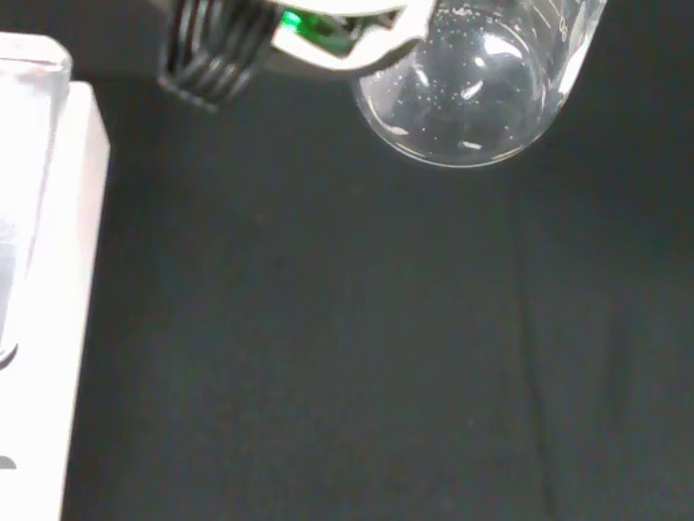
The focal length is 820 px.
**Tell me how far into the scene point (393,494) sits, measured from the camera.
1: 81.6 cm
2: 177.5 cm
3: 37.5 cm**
3

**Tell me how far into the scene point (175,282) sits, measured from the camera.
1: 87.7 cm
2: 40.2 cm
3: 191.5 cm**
2

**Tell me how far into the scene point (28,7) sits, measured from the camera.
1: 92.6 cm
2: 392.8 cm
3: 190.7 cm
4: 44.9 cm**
4

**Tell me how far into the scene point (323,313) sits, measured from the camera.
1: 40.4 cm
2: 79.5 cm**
1

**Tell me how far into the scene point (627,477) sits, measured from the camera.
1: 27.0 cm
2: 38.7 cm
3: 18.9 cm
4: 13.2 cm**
2

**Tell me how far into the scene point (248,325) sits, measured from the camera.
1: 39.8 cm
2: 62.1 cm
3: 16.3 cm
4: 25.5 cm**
1

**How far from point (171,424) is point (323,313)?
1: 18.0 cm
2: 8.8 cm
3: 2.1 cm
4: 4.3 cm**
2

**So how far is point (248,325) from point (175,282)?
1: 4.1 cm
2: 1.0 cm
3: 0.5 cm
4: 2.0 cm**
1

